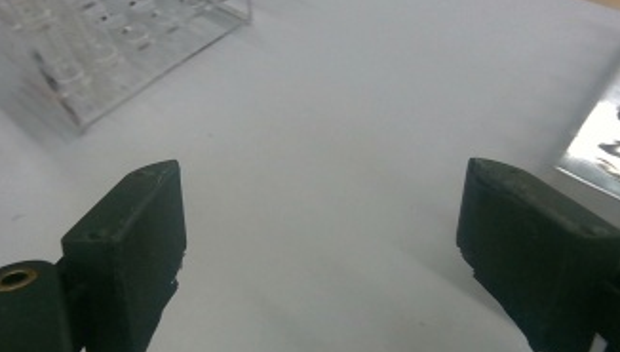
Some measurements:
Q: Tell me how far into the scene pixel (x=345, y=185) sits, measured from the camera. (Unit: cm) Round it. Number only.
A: 23
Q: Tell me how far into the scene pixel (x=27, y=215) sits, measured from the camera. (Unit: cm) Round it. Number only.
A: 21
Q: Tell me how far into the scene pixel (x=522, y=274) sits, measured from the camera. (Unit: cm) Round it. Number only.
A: 8
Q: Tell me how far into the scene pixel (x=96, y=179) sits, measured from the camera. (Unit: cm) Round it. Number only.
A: 23
